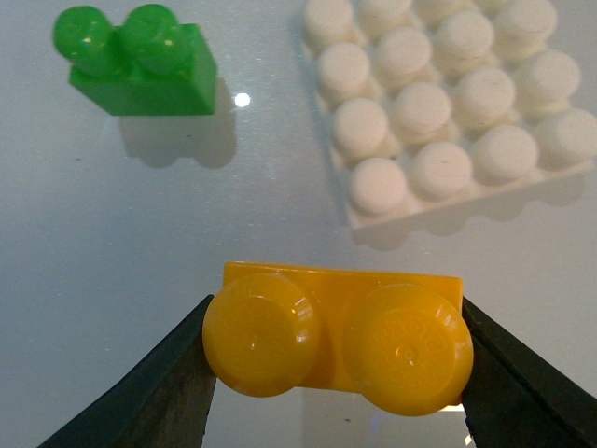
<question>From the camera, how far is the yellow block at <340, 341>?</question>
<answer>approximately 8.8 cm</answer>
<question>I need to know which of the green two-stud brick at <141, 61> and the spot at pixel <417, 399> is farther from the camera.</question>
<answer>the green two-stud brick at <141, 61></answer>
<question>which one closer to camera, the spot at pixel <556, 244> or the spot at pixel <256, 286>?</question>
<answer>the spot at pixel <256, 286></answer>
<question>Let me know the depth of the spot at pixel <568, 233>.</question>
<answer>approximately 19.2 cm</answer>
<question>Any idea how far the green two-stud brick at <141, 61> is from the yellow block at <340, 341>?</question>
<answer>approximately 15.0 cm</answer>
